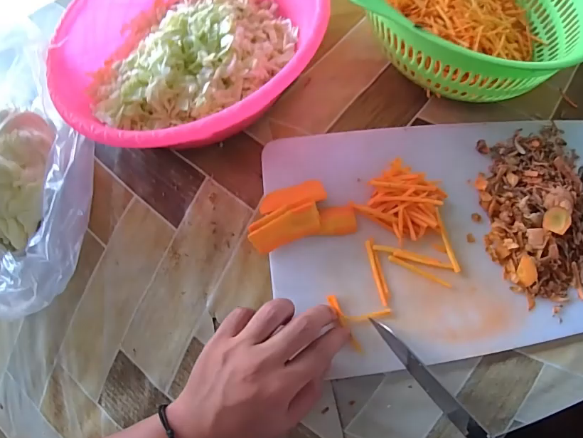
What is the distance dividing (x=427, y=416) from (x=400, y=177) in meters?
0.192

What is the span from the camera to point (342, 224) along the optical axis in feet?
1.139

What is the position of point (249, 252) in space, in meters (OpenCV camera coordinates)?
(-0.034, 0.027, 0.358)

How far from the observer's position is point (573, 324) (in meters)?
0.308

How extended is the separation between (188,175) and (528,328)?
0.317 meters

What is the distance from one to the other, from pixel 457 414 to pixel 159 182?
0.316m

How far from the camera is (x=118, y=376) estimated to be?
33.1 cm

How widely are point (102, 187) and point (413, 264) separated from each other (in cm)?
28.9

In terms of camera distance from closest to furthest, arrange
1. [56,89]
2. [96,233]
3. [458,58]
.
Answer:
[458,58] < [56,89] < [96,233]

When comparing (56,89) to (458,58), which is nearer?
(458,58)

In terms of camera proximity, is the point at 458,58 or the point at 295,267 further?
the point at 295,267

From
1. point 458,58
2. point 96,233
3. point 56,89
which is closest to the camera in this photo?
point 458,58

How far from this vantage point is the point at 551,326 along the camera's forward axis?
1.016ft

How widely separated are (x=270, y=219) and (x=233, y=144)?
3.47 inches

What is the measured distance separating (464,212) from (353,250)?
9.9 cm

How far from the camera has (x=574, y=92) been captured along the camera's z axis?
0.380 metres

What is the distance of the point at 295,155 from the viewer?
371 mm

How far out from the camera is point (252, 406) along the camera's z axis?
265 mm

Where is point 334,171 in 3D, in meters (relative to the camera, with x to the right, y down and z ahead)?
(0.036, -0.039, 0.362)

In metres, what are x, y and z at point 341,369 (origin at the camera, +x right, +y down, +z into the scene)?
(0.037, 0.114, 0.318)

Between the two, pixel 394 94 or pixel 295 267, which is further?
pixel 394 94

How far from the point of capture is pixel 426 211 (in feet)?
1.102

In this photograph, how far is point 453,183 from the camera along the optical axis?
1.152 ft
